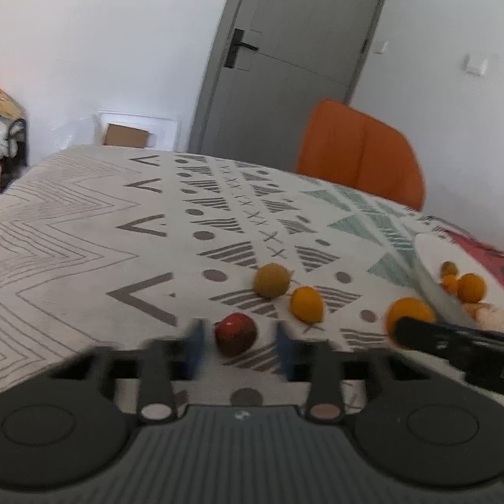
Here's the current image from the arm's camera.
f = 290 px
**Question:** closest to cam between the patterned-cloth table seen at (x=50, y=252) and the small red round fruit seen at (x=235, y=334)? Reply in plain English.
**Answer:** Between the patterned-cloth table seen at (x=50, y=252) and the small red round fruit seen at (x=235, y=334), the lens is nearest to the small red round fruit.

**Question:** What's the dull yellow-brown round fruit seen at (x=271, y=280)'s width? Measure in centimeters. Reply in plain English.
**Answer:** To grasp the dull yellow-brown round fruit seen at (x=271, y=280), the gripper must open about 2.6 cm.

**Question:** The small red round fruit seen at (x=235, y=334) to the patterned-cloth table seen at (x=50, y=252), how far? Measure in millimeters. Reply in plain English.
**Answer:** The distance from the small red round fruit seen at (x=235, y=334) to the patterned-cloth table seen at (x=50, y=252) is 147 mm.

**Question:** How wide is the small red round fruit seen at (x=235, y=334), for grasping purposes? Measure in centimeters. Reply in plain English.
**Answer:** Width-wise, the small red round fruit seen at (x=235, y=334) comes in at 2.5 cm.

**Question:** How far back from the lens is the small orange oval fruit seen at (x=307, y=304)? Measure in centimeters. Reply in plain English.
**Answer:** Seen from the camera, the small orange oval fruit seen at (x=307, y=304) lies at a depth of 19.5 cm.

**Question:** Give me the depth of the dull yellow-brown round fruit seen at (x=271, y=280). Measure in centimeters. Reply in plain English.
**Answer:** Seen from the camera, the dull yellow-brown round fruit seen at (x=271, y=280) lies at a depth of 20.2 cm.

